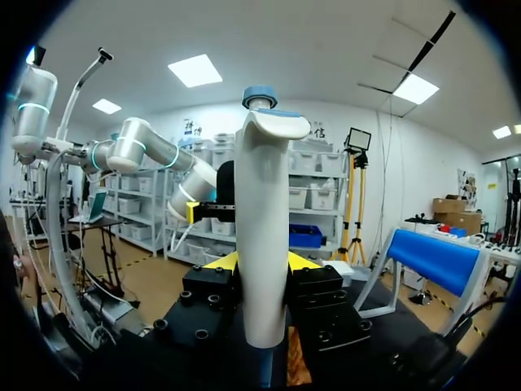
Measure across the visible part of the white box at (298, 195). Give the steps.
Physical span ≈ 22.9 cm
Endpoints: (298, 187), (298, 208)
Span in pixels = 208 - 187 = 21 px
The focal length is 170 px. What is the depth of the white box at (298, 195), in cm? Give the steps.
Depth = focal length * physical span / span in pixels = 170 * 22.9 / 21 = 185.4 cm
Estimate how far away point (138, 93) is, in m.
2.005
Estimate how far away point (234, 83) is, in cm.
211.6
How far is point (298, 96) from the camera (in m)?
2.361
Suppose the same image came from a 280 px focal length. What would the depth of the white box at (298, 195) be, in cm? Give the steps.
Depth = focal length * physical span / span in pixels = 280 * 22.9 / 21 = 305.3 cm
